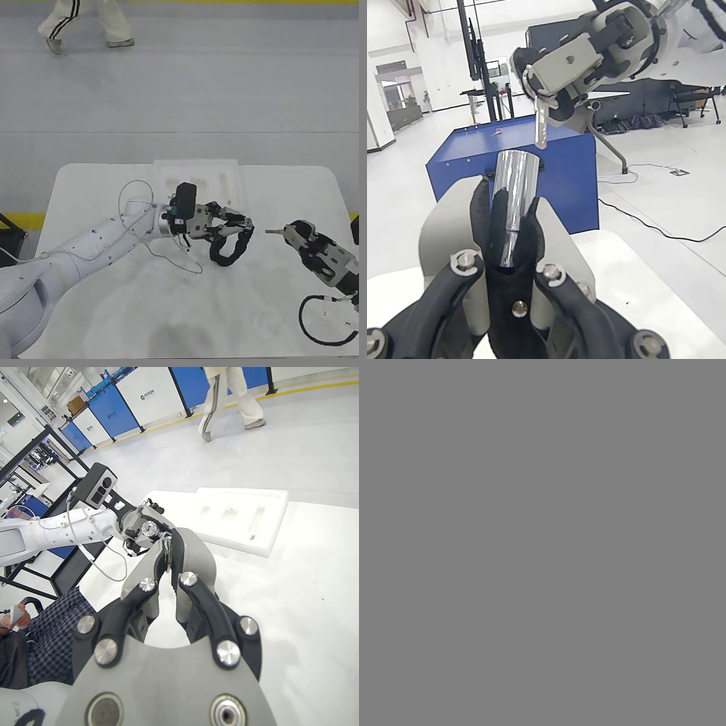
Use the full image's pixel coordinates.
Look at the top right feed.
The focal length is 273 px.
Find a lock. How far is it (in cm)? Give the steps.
Location: (514, 183)
Endpoints: (505, 265), (519, 151)
Span in the image = √((519 − 505)² + (265 − 151)²) = 115 px
True span ≈ 5.3 cm
Depth = focal length × true span ÷ span in the image = 273 × 5.3 ÷ 115 = 12.6 cm
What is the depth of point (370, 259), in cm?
190.4
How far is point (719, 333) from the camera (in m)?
0.989
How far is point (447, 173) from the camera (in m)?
0.643
